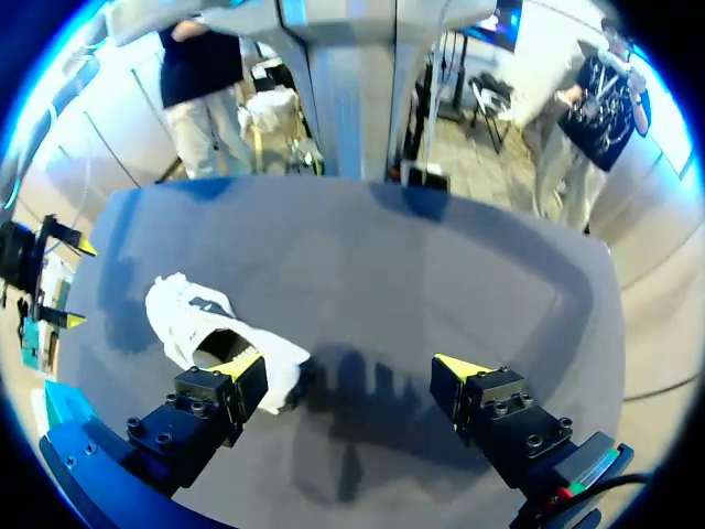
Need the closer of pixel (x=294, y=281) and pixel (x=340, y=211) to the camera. Pixel (x=294, y=281).
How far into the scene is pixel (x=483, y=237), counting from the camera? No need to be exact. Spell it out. Thirty-five centimetres.
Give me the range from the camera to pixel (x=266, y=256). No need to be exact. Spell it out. Thirty-five centimetres.
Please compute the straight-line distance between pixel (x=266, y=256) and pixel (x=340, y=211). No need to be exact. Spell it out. Fourteen centimetres.
